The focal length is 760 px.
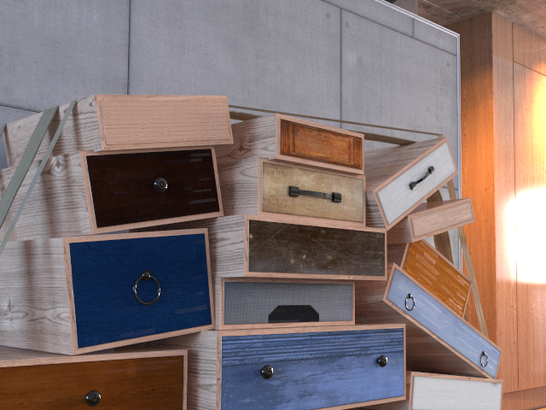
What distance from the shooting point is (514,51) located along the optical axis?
518cm

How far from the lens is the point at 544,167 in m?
5.36

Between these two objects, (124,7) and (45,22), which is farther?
(124,7)

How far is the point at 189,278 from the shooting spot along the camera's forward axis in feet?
6.00

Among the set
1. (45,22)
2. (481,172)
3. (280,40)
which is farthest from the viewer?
(481,172)

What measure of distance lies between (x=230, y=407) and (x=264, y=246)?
1.28ft

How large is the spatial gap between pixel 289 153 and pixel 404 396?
0.84 meters

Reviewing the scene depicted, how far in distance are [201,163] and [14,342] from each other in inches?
23.7

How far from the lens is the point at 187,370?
1807 mm

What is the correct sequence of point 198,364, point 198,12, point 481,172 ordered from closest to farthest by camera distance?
point 198,364, point 198,12, point 481,172

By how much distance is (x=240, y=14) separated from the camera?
2912mm

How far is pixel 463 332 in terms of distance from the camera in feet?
8.08

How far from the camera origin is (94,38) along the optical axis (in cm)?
251

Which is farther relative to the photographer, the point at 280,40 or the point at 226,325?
the point at 280,40

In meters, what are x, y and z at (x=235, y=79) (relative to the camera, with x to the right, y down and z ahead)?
(-0.13, -0.46, 2.87)

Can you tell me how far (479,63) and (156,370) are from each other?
3.94 m

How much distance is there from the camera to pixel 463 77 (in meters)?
5.16

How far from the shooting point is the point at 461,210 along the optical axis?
242cm

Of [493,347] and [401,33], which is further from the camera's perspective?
[401,33]

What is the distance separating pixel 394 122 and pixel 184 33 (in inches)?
45.3

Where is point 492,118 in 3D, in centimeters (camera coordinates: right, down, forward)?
(146, -58, 494)

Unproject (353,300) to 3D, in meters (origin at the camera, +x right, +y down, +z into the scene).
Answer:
(0.23, 0.28, 2.18)

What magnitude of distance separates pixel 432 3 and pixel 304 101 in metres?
2.27
